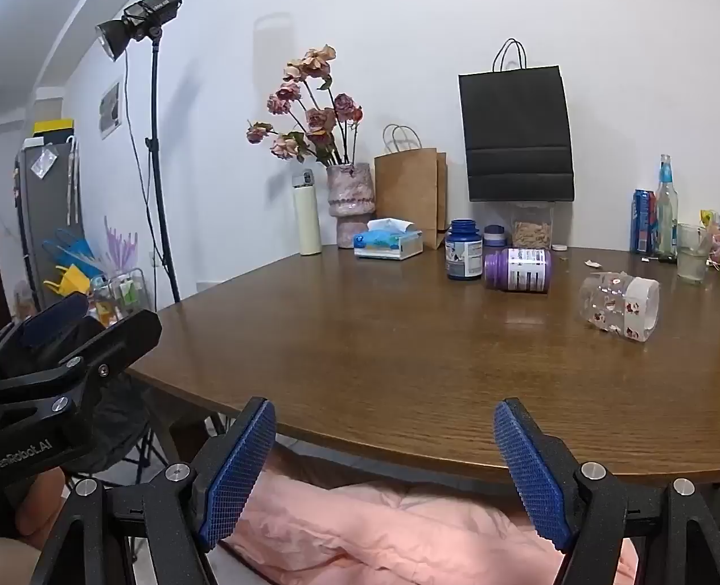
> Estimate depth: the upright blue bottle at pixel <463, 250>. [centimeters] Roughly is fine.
approximately 55 centimeters
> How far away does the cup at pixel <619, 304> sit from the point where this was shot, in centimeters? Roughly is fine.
approximately 30 centimeters
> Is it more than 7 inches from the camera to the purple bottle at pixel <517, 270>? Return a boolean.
true
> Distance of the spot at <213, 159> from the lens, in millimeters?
approximately 1270 millimeters
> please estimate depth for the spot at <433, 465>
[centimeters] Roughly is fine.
approximately 20 centimeters
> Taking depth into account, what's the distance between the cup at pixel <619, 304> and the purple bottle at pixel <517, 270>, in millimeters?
approximately 180 millimeters
